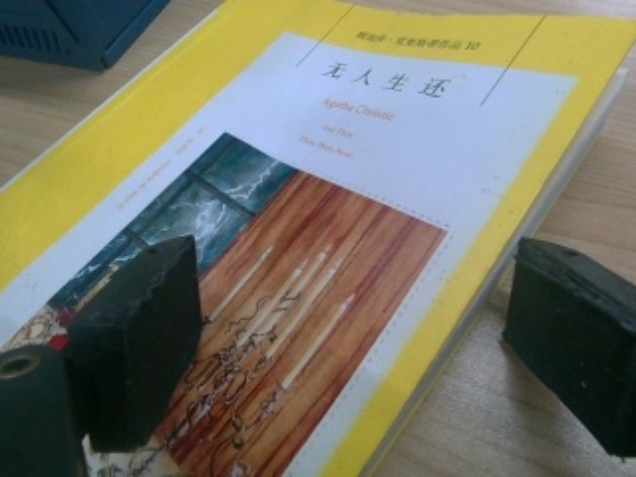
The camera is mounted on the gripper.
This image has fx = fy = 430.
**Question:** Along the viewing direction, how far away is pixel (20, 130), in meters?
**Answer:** 0.186m

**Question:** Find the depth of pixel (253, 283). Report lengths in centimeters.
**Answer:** 9.6cm

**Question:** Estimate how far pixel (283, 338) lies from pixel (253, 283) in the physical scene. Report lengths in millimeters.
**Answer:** 15mm

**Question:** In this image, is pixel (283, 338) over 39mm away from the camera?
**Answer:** yes

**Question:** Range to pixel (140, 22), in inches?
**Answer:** 8.0in

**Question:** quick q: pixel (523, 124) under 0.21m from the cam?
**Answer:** yes

